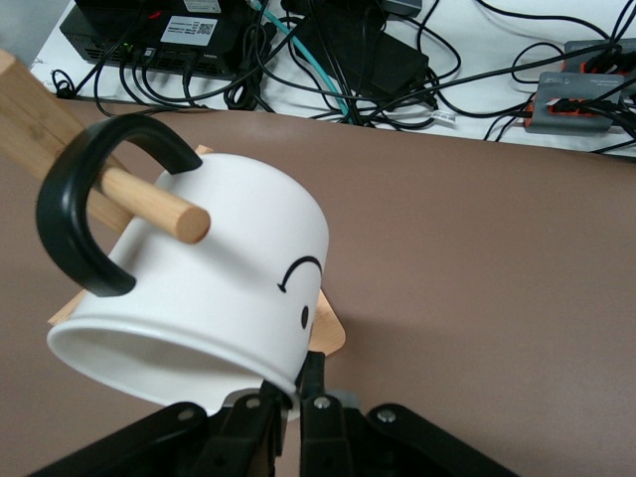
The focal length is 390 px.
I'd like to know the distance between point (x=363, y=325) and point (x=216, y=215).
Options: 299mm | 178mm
299mm
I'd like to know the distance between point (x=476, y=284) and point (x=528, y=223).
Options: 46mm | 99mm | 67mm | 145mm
99mm
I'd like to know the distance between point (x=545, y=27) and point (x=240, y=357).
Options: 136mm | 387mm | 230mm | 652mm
652mm
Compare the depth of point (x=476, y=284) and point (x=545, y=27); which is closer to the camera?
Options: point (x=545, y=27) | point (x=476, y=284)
point (x=476, y=284)
